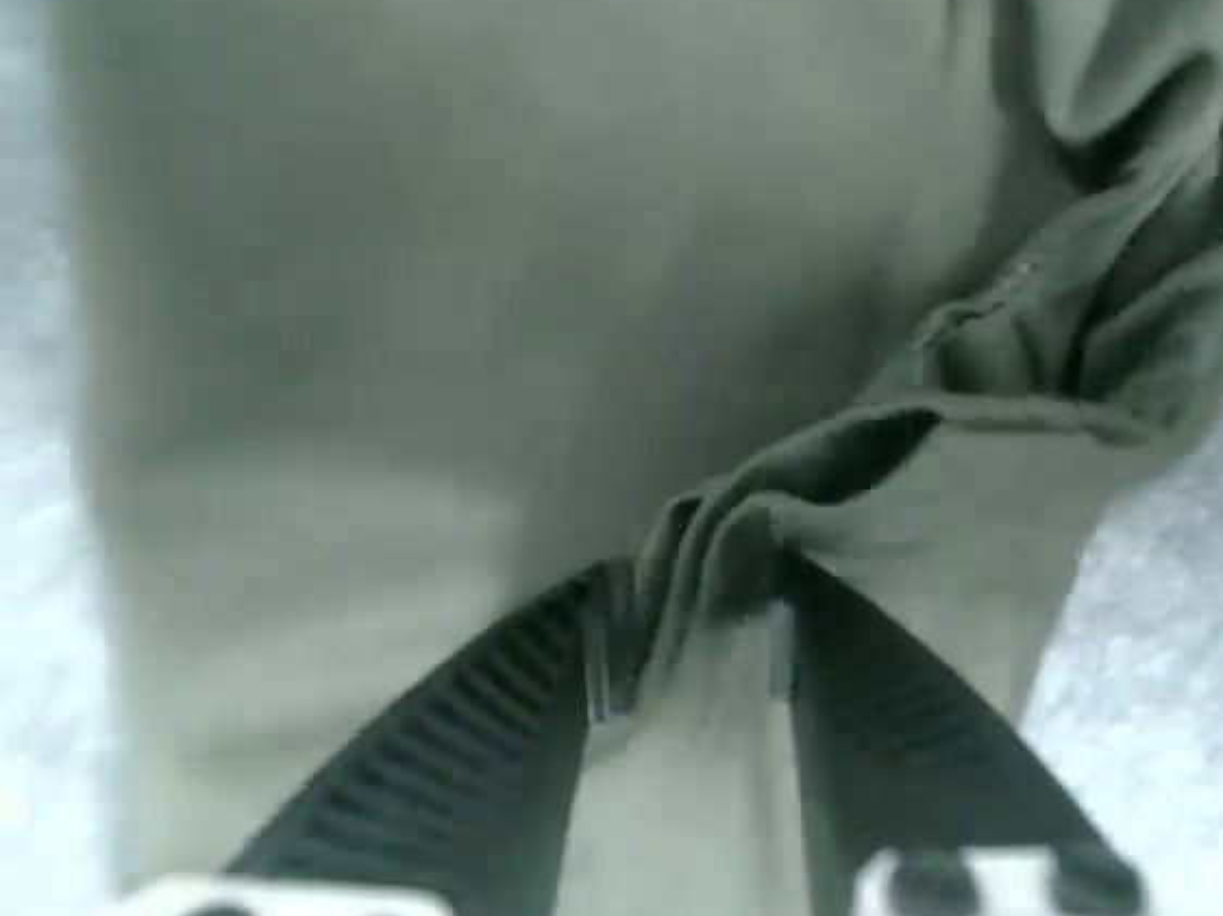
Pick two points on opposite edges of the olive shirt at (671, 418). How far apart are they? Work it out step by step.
True span ≈ 14.6 cm
Edges: (88, 418), (1211, 418)
Apparent span = 1211 - 88 = 1123 px
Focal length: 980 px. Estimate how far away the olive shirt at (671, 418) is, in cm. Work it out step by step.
Distance from the camera = focal length × true span / apparent span = 980 × 14.6 / 1123 = 12.7 cm
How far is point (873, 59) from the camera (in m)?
0.12
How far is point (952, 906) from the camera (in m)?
0.07
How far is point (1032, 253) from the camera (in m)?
0.12
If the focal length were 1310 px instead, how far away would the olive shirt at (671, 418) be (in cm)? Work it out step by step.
Distance from the camera = focal length × true span / apparent span = 1310 × 14.6 / 1123 = 17.0 cm
